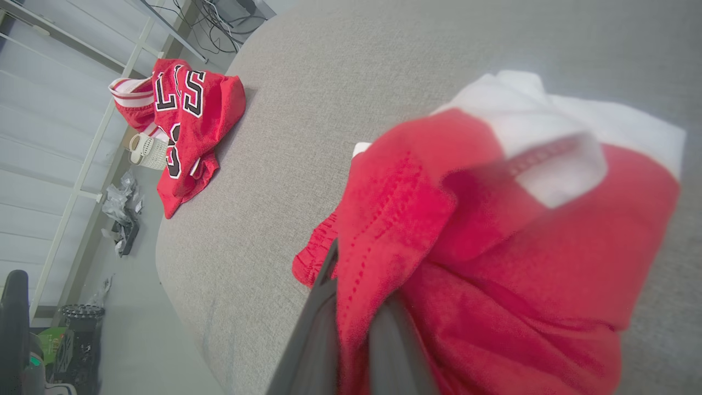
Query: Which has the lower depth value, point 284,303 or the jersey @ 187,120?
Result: Point 284,303 is closer to the camera.
